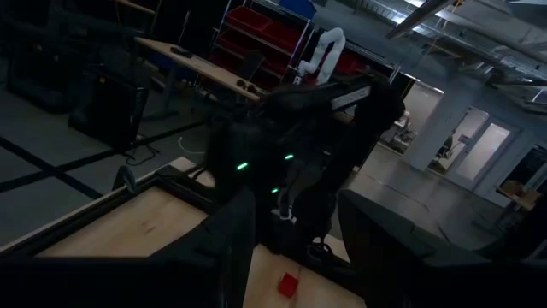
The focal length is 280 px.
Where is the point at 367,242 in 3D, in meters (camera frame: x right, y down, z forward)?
(0.027, 0.025, 0.081)

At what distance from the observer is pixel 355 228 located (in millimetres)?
89

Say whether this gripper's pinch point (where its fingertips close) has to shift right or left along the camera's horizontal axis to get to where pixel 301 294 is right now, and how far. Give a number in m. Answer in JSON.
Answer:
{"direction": "right", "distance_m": 0.042}

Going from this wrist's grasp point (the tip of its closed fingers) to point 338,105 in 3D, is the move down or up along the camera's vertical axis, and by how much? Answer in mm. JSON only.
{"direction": "up", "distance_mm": 97}

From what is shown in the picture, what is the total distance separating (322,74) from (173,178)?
2.331 m

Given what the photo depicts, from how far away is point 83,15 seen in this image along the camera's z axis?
286.1 centimetres

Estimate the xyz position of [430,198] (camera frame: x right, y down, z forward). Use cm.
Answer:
(270.5, 74.0, 479.9)

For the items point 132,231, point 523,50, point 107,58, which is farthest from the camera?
point 523,50

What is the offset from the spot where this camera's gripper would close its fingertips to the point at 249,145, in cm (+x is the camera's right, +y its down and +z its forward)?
(-4.3, -3.2, 24.1)

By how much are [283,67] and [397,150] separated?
2.904 metres

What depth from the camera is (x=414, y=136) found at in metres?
5.040

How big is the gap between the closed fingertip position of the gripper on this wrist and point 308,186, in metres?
0.507

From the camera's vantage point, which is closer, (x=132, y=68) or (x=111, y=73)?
(x=111, y=73)

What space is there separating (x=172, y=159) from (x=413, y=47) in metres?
4.423

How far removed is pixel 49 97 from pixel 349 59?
4242mm

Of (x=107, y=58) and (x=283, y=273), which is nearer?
(x=283, y=273)

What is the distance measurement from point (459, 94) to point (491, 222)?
7.443ft

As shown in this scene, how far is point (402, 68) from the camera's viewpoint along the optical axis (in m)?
4.841

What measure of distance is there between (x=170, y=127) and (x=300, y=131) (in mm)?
3066

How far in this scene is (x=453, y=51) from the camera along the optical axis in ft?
15.167

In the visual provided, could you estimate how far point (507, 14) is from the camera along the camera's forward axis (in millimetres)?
3543

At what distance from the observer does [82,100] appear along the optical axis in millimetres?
2205

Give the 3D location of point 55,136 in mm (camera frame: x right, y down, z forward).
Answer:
(-1707, -156, 2129)

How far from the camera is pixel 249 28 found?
3.478m

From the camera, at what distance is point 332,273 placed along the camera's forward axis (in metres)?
0.631

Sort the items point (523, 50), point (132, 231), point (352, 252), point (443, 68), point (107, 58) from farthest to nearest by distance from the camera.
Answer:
point (443, 68)
point (523, 50)
point (107, 58)
point (132, 231)
point (352, 252)

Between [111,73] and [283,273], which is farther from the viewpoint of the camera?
[111,73]
